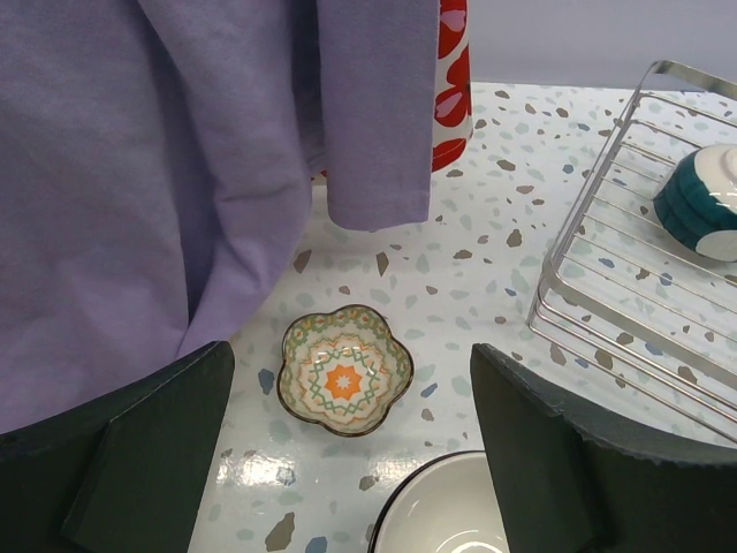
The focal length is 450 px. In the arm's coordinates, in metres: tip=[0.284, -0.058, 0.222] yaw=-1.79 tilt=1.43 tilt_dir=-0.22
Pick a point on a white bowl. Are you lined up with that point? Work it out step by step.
White bowl: at (443, 509)
Where the gripper would land, going straight down: (349, 474)
Gap right in the image ≈ 0.053 m
Gap up in the image ≈ -0.031 m
Image right, in the arm's axes = (cos(yaw), sin(yaw)) = (cos(-1.79), sin(-1.79)) = (-0.217, -0.976)
Image up, in the arm's axes = (-sin(yaw), cos(yaw)) = (0.976, -0.217)
Move = gap right · image right + gap up · image up = 0.053 · (-0.217, -0.976) + (-0.031) · (0.976, -0.217) = (-0.042, -0.045) m
New position = tip + move = (0.284, -0.058) + (-0.042, -0.045) = (0.242, -0.103) m
Distance to move = √((-0.042)² + (-0.045)²) = 0.062 m
Lined up (within 0.02 m)? 0.062 ≥ 0.02, so no
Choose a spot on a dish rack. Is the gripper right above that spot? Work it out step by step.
Dish rack: at (659, 293)
Where the gripper would land, going straight down: (349, 474)
Gap right in the image ≈ 0.288 m
Gap up in the image ≈ 0.159 m
Image right, in the arm's axes = (cos(yaw), sin(yaw)) = (cos(-1.79), sin(-1.79)) = (-0.217, -0.976)
Image up, in the arm's axes = (-sin(yaw), cos(yaw)) = (0.976, -0.217)
Move = gap right · image right + gap up · image up = 0.288 · (-0.217, -0.976) + 0.159 · (0.976, -0.217) = (0.093, -0.316) m
New position = tip + move = (0.284, -0.058) + (0.093, -0.316) = (0.377, -0.374) m
Distance to move = √(0.093² + (-0.316)²) = 0.329 m
Lined up (within 0.02 m)? 0.329 ≥ 0.02, so no
